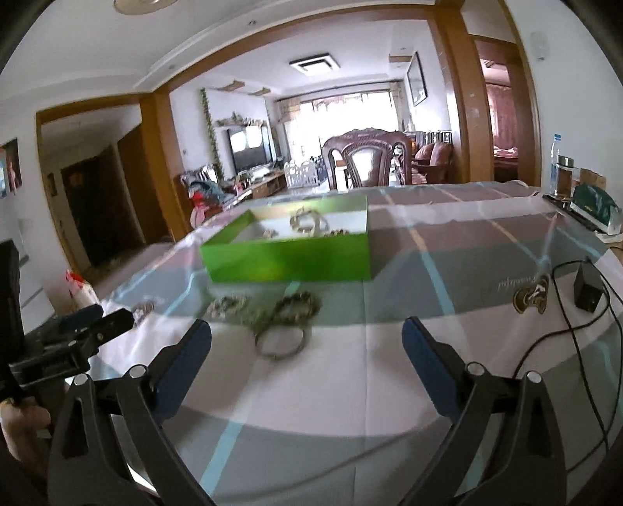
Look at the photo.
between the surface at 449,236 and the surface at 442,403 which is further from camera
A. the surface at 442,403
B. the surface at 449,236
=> B
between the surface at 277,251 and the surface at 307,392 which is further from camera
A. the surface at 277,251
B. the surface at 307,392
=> A
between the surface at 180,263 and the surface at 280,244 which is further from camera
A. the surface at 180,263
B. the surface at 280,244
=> A
